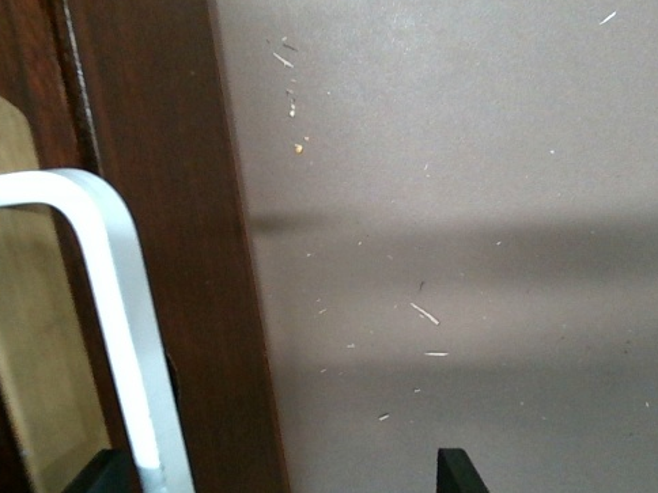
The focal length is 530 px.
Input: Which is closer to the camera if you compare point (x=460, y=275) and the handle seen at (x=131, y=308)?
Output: handle seen at (x=131, y=308)
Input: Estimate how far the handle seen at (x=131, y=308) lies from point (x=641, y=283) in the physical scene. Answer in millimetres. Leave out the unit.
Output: 218
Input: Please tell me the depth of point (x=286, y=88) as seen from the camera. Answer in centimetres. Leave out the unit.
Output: 25.6
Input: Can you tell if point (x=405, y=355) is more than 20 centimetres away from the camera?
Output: yes
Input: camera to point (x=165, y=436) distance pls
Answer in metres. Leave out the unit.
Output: 0.134
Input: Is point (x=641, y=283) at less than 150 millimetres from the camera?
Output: no
